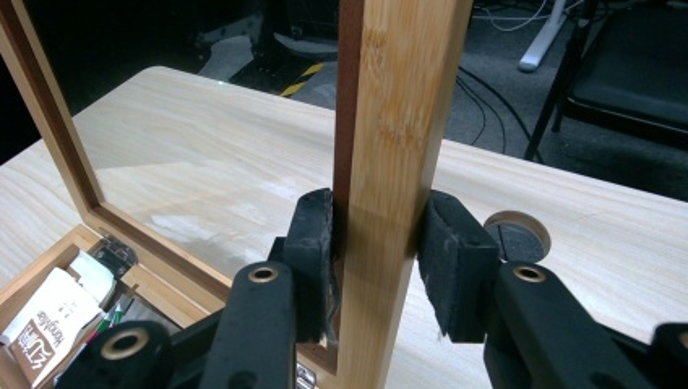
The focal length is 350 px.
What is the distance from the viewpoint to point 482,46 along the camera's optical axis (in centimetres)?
157.7

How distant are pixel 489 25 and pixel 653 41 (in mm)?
1061

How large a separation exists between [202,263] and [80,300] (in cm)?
8.6

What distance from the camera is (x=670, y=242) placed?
0.851ft

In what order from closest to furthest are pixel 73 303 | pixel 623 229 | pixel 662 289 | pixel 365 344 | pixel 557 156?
pixel 365 344, pixel 73 303, pixel 662 289, pixel 623 229, pixel 557 156

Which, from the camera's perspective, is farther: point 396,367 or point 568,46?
point 568,46

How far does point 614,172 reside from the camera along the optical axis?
1.062 metres

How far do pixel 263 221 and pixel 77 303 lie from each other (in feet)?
0.478

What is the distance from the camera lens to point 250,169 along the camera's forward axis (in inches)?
14.29

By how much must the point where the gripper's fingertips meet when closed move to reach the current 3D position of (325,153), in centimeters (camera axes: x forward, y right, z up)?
(25.3, -2.7, 4.9)

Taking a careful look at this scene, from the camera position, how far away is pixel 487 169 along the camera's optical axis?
32.6 centimetres

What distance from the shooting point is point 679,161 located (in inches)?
41.45

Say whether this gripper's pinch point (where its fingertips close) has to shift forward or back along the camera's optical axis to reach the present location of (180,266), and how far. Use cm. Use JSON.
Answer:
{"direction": "forward", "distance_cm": 8.1}

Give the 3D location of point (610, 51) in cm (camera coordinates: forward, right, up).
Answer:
(74.9, 57.3, 30.7)

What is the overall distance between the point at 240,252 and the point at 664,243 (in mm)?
328

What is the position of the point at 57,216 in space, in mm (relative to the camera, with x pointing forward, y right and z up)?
(355, -290, -23)

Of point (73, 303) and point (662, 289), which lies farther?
point (662, 289)

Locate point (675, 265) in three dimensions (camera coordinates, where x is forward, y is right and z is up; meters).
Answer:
(0.249, 0.236, -0.050)

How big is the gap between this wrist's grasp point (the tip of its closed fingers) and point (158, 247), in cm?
15.0

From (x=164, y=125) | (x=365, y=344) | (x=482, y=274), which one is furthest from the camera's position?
(x=164, y=125)

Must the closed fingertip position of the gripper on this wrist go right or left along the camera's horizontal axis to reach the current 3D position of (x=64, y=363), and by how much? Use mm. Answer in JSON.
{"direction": "left", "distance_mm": 155}

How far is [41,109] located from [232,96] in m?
0.286

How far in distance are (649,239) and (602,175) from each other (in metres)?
0.976

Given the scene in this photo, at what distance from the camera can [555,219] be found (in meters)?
0.284

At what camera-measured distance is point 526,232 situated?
284mm

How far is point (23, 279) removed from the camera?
8.63 inches

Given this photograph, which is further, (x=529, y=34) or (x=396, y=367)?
(x=529, y=34)
